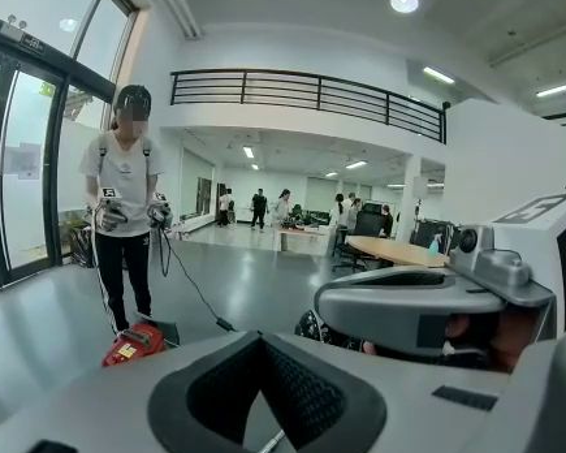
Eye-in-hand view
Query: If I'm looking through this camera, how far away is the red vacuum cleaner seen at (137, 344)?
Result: 0.57 meters.
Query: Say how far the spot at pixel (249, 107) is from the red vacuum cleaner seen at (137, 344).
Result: 4.09 meters.
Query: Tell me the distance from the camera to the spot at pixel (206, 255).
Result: 3.11 meters.
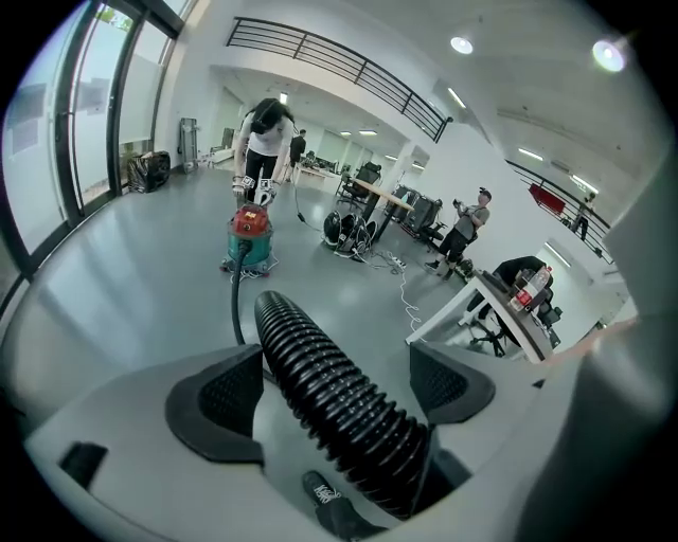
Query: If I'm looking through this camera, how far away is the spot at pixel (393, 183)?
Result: 4.36 meters.
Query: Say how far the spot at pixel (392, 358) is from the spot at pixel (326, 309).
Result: 0.60 meters.
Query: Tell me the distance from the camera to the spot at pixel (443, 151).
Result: 3.67 meters.
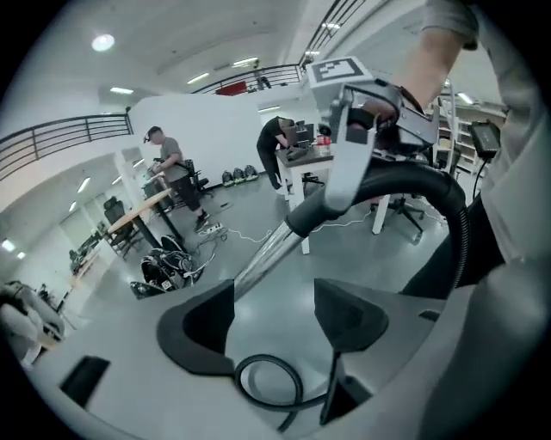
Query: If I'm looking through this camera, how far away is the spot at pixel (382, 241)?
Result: 0.95 meters.
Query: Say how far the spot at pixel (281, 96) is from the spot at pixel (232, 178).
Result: 3.25 meters.
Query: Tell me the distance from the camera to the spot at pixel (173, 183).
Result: 1.64 meters.
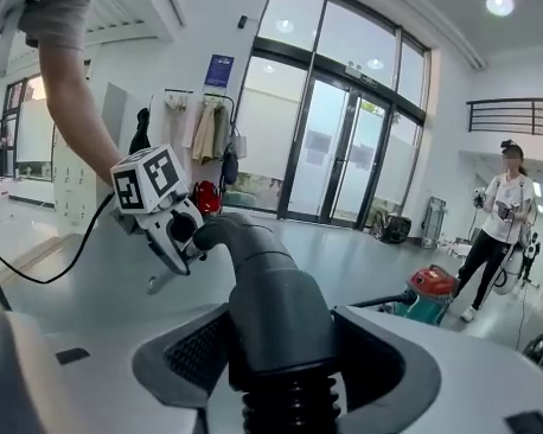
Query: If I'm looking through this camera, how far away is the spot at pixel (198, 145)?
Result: 1.74 meters.
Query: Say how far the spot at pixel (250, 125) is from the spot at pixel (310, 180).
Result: 1.29 meters.
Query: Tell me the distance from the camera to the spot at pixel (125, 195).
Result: 0.21 meters.
